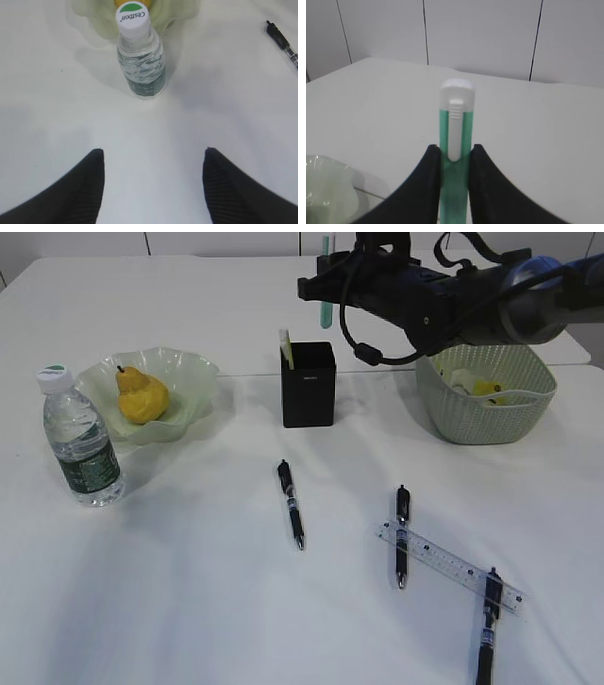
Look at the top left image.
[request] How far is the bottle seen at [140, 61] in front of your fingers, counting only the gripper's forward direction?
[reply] 15.4 centimetres.
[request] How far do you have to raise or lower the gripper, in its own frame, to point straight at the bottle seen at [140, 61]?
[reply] 2.6 centimetres up.
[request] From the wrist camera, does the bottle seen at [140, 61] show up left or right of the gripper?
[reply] Left.
